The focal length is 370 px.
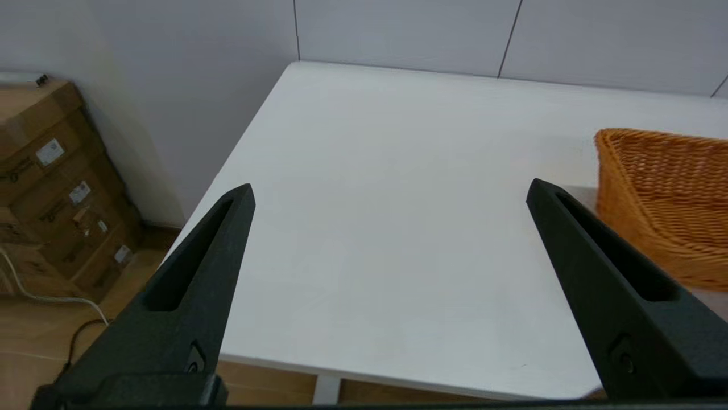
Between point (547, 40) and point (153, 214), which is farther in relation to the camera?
point (153, 214)

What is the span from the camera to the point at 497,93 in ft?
2.162

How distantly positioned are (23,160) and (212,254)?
1023 millimetres

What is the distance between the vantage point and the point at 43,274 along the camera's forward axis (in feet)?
3.211

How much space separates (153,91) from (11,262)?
0.622 m

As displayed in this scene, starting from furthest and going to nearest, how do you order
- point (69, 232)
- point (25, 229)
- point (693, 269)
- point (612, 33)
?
point (69, 232), point (25, 229), point (612, 33), point (693, 269)

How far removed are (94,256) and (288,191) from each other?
36.39 inches

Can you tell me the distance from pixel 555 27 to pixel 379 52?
12.20 inches

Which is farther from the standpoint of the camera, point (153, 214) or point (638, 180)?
point (153, 214)

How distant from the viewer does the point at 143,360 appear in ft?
0.205

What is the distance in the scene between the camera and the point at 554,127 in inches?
23.38

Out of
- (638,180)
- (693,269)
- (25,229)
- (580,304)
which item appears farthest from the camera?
(25,229)

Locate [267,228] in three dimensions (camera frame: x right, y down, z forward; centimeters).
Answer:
(-11.6, 2.0, 41.6)

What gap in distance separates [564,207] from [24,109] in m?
1.064

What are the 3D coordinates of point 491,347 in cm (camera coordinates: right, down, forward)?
(11.2, 12.6, 33.5)

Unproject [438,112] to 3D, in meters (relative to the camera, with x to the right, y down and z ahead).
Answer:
(0.114, -0.161, 0.605)

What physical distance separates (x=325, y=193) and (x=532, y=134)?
34.9 centimetres

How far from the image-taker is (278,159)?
49.9 centimetres

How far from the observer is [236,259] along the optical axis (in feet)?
0.334

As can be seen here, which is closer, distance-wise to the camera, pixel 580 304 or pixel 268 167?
pixel 580 304

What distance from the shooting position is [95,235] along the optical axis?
1038 millimetres

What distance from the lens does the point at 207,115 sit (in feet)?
2.769

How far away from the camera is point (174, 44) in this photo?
28.61 inches
